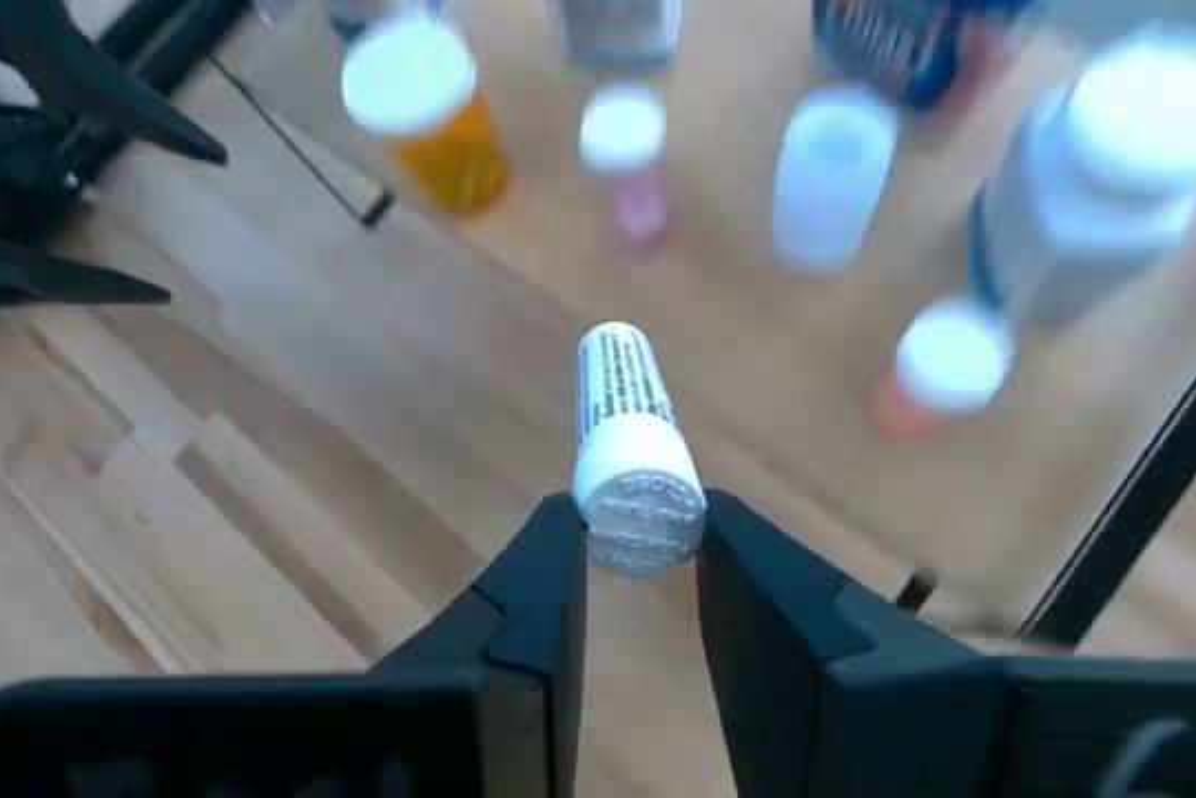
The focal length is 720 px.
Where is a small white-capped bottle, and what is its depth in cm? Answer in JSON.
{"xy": [636, 488], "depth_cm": 9.8}
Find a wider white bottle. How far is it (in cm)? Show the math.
Location: (1088, 200)
Edges: (1026, 120), (1188, 227)
Apparent span = √((1188 - 1026)² + (227 - 120)²) = 194 px
Physical span ≈ 4.9 cm
Depth = focal length · physical span / apparent span = 720 · 4.9 / 194 = 18.2 cm
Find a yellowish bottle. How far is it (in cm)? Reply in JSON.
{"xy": [415, 100], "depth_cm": 23.6}
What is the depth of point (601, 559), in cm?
10.2
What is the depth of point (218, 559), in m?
0.435
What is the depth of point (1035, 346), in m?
0.241
